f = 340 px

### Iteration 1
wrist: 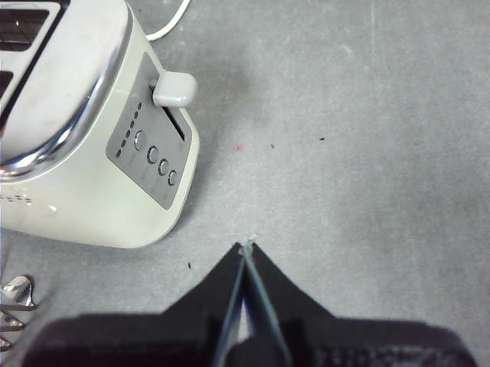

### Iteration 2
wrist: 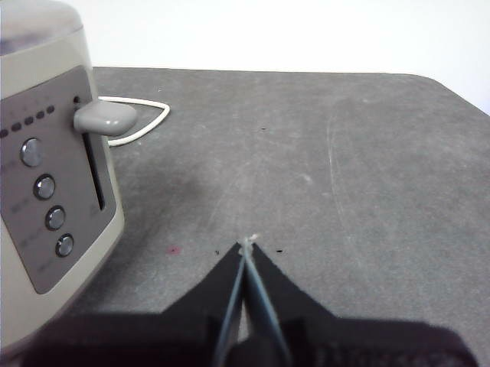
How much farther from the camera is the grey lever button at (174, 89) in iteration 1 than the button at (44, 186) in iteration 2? 6.5 cm
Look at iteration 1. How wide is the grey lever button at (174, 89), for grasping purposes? Approx. 2.9 cm
